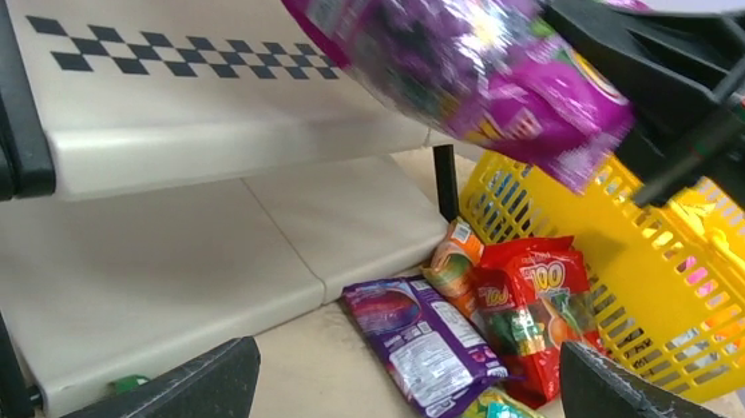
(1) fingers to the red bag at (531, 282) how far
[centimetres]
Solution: I estimate 43.3 centimetres.
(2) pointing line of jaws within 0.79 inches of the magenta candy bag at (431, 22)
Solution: nope
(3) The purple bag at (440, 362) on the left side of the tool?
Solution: nope
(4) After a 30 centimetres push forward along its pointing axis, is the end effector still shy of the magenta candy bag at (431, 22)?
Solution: nope
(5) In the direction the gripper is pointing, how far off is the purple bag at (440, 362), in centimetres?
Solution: Around 17.9 centimetres forward.
